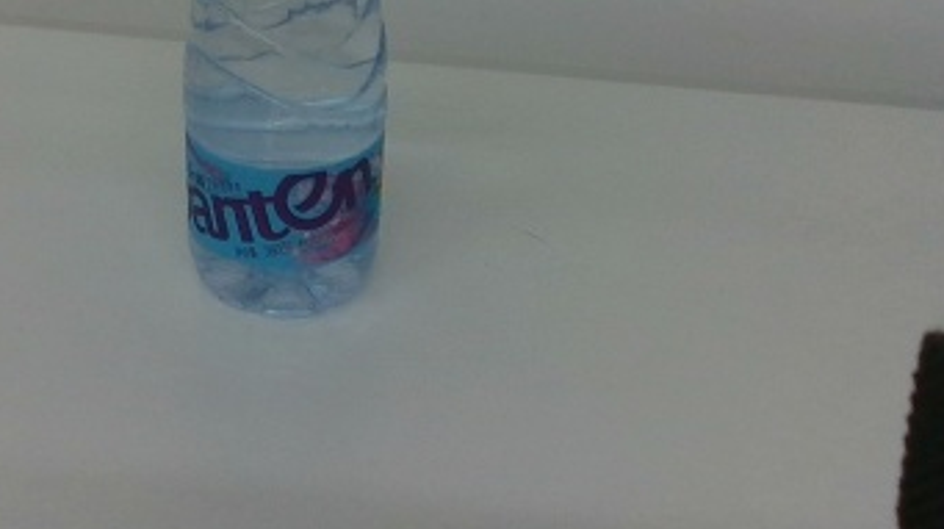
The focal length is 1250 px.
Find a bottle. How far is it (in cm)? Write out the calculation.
Position in the image: (283, 56)
Edge pixels: (186, 54), (386, 54)
Size in pixels = 386 − 186 = 200 px
Physical size ≈ 6.0 cm
Distance = focal length × physical size / size in pixels = 1250 × 6.0 / 200 = 37.5 cm
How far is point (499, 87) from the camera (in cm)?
57.7
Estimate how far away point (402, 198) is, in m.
0.484
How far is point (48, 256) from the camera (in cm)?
43.5
